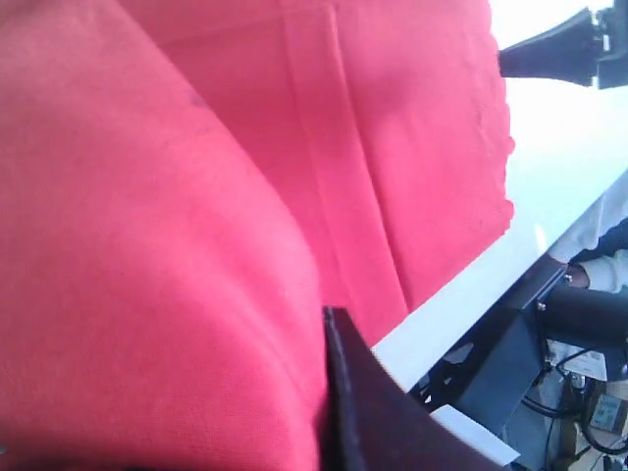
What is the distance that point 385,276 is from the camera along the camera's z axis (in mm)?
407

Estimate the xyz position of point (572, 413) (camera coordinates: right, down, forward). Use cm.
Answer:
(32.4, 24.9, 60.8)

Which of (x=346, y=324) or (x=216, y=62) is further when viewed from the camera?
(x=216, y=62)

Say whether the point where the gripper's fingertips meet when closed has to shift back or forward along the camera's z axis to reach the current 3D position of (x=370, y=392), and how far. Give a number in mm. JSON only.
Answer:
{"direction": "back", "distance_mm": 40}

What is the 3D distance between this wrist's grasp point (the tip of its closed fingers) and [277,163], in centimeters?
22.5

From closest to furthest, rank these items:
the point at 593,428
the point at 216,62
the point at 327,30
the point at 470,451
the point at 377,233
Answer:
the point at 470,451 → the point at 216,62 → the point at 327,30 → the point at 377,233 → the point at 593,428

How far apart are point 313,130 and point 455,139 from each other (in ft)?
0.628

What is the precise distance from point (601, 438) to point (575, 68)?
2.684 m

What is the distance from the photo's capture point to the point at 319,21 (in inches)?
13.08

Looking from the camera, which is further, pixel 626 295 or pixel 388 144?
pixel 626 295

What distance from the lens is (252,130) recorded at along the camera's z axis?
32.0 cm

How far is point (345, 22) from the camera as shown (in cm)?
34.9

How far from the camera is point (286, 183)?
1.107 ft

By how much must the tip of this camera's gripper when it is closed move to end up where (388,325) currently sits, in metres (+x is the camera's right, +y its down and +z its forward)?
(0.063, 0.063, 0.295)

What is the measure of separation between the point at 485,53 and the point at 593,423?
2608 millimetres

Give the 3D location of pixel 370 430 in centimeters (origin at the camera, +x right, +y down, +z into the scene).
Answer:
(0.8, 3.0, 6.8)

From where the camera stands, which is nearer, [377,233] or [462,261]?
[377,233]

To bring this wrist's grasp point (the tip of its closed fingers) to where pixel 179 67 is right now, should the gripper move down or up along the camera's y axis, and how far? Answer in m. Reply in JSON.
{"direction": "up", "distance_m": 0.120}

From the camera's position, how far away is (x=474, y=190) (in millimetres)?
497

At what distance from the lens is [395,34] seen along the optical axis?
39.3 cm

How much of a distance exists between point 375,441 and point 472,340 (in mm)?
536

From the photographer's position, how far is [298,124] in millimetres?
334

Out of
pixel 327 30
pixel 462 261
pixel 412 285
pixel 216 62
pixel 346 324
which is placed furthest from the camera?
pixel 462 261

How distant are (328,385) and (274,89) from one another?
0.865 ft

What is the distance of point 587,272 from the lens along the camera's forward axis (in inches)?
43.11

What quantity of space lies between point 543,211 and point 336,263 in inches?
14.04

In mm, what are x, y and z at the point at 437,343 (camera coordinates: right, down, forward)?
(122, 127, 476)
